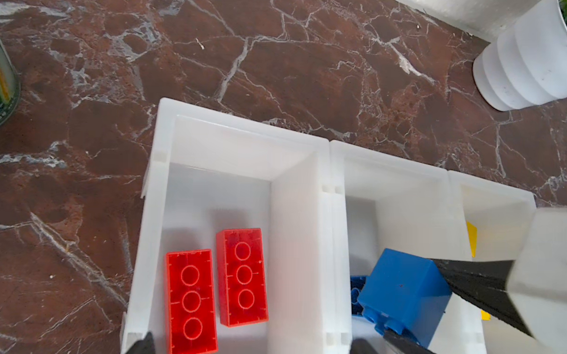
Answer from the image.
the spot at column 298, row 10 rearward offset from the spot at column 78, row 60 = 0.135 meters.
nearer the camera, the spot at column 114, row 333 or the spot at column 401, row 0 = The spot at column 114, row 333.
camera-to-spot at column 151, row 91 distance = 0.261 meters.
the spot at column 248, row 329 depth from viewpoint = 0.245 meters.
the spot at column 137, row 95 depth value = 0.254 meters.
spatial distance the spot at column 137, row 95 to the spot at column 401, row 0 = 0.407 meters.
